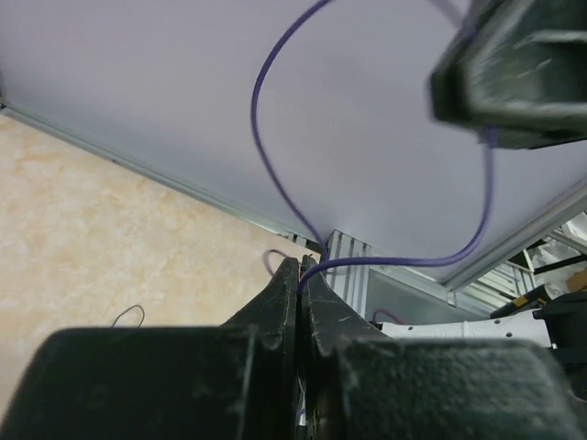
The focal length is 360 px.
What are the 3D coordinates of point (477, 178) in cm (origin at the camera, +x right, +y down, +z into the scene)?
(30.8, -7.3, 61.3)

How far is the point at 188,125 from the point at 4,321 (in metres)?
0.408

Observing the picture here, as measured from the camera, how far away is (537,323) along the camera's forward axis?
383 millimetres

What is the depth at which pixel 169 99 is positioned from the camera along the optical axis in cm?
62.7

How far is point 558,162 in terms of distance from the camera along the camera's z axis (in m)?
0.561

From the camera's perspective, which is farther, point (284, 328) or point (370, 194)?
point (370, 194)

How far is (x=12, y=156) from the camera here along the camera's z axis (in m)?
0.596

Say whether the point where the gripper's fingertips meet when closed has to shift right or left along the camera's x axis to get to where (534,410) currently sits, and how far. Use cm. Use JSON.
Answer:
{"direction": "right", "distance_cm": 1.9}

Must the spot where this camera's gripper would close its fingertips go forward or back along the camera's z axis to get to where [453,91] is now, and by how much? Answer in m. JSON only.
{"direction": "back", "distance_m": 0.038}

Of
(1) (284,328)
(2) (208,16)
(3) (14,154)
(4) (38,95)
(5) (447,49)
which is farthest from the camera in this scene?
(4) (38,95)

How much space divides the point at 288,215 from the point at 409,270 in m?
0.300

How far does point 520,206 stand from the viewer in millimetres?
638

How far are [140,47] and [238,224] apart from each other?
0.341 meters

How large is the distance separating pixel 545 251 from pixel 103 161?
1851 millimetres

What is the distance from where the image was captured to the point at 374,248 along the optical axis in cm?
79.7

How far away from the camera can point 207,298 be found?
1.908ft

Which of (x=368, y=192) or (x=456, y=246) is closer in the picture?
(x=368, y=192)

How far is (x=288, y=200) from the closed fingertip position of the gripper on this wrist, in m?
0.593

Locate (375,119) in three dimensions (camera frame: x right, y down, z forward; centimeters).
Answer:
(12.4, -16.2, 57.4)

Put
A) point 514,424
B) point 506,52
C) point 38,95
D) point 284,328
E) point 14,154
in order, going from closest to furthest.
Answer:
point 514,424, point 284,328, point 506,52, point 14,154, point 38,95

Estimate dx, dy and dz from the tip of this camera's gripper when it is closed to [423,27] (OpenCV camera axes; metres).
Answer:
(0.163, -0.273, 0.316)

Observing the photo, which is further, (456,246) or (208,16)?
(456,246)

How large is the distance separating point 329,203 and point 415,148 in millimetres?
204

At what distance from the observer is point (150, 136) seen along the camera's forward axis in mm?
697

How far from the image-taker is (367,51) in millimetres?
501

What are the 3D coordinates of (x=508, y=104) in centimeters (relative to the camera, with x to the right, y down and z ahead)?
(6.6, -3.6, 11.0)

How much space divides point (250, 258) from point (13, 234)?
364 millimetres
